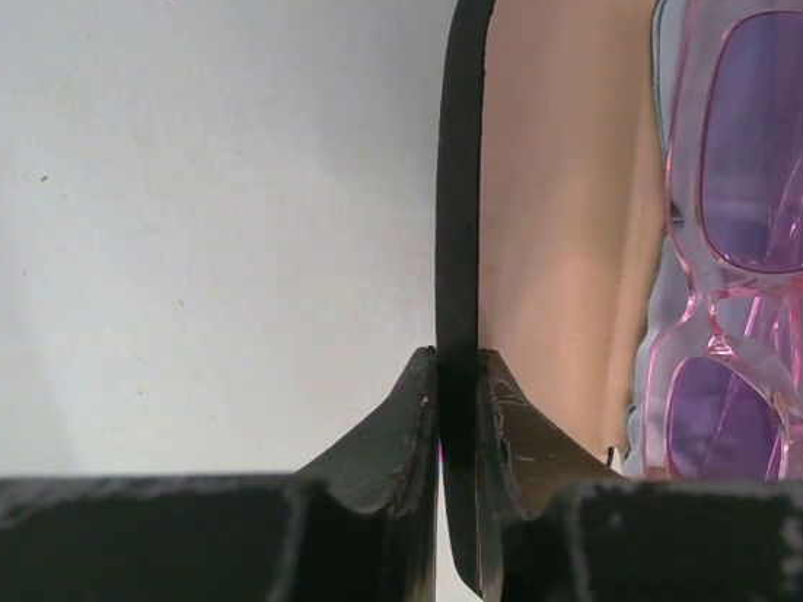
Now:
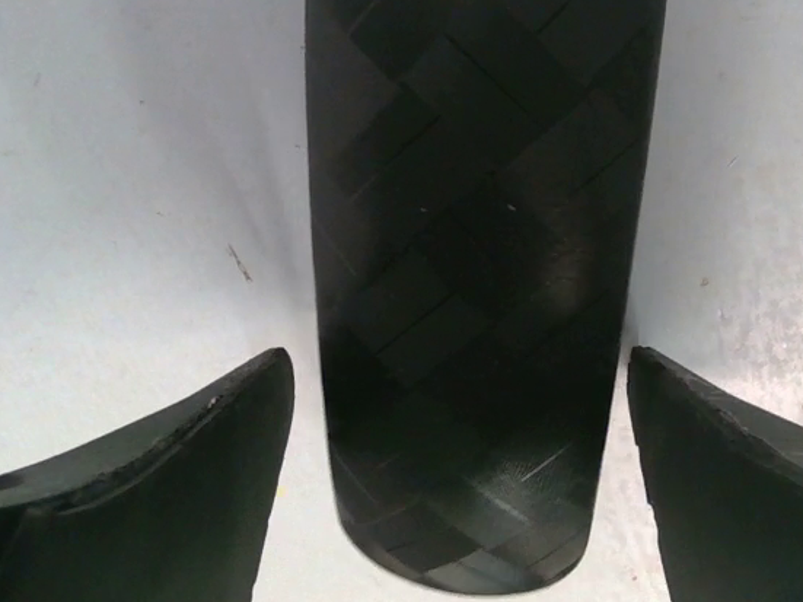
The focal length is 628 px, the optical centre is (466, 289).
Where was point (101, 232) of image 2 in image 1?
[393, 74]
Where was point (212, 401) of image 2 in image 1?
on the gripper
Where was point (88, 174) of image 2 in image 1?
[414, 13]
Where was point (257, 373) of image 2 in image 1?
on the gripper
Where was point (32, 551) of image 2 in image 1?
on the gripper
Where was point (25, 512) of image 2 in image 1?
on the gripper
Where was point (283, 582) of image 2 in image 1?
hidden
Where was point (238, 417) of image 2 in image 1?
on the gripper
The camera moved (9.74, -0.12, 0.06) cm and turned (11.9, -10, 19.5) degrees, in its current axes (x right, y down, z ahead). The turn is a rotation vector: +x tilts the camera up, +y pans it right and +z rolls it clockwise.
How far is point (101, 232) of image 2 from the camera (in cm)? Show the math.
In image 1: (393, 74)
Lens distortion: small
Corrected for the turn = (393, 74) rotated by (-11.9, 10, -19.5) degrees = (460, 228)
Parallax in x = 460 - 101 = 359 px
Pixels from centre = 460 - 466 = -6 px
Depth = (focal length * move right - pixels from centre * move ahead) / parallax = (628 * 9.74 - (-6) * 0.06) / 359 = (6116.72 - (-0.36)) / 359 = 6117.08 / 359 = 17.0 cm
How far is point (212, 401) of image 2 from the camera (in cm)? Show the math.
In image 1: it moves with the camera, so can't triangulate
Estimated depth ≈ 10.8 cm
